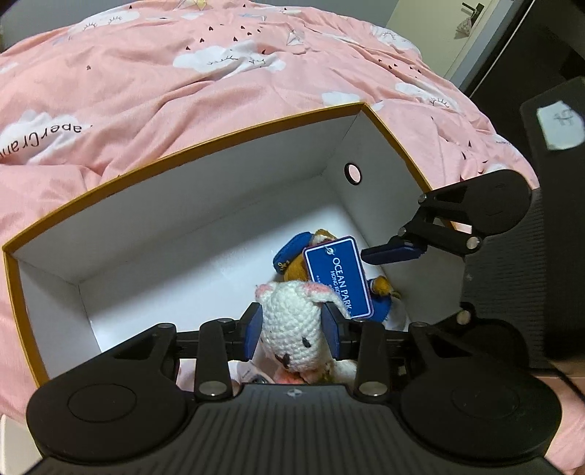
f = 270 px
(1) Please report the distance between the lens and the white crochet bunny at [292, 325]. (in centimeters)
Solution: 13.9 centimeters
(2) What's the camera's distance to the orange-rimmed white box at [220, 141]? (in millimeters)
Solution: 147 millimeters
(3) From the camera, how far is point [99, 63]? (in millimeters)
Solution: 265 millimeters
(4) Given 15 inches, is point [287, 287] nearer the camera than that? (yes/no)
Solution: yes
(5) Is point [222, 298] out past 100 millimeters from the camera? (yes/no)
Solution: yes
